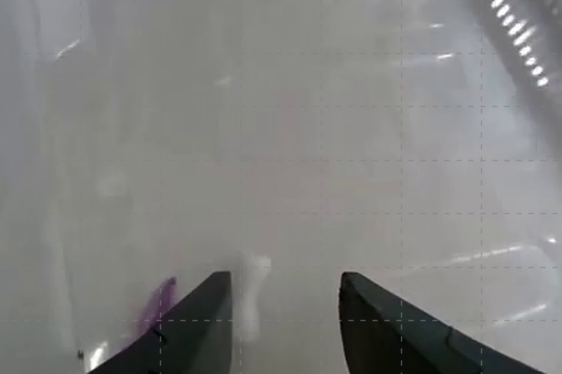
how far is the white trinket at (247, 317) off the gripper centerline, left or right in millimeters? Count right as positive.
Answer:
-12
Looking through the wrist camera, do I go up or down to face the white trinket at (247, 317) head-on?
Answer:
down
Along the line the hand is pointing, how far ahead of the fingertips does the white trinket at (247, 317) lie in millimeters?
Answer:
12
